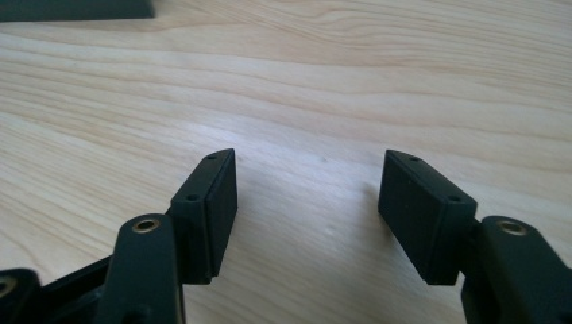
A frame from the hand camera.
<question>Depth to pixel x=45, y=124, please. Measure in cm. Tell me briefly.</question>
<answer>12.3cm, roughly.</answer>
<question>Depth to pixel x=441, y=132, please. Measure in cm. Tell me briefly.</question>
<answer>12.0cm, roughly.</answer>
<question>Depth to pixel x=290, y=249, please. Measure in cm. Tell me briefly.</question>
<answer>10.0cm, roughly.</answer>
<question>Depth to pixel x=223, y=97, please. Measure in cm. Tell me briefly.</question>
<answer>12.8cm, roughly.</answer>
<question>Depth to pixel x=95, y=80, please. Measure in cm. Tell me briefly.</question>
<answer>13.3cm, roughly.</answer>
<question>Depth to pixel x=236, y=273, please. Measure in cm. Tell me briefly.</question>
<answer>9.7cm, roughly.</answer>
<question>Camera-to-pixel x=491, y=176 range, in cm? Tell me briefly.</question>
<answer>Looks like 11.1cm.</answer>
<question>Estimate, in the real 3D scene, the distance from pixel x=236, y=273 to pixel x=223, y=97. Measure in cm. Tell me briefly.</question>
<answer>Estimated: 7.3cm.</answer>
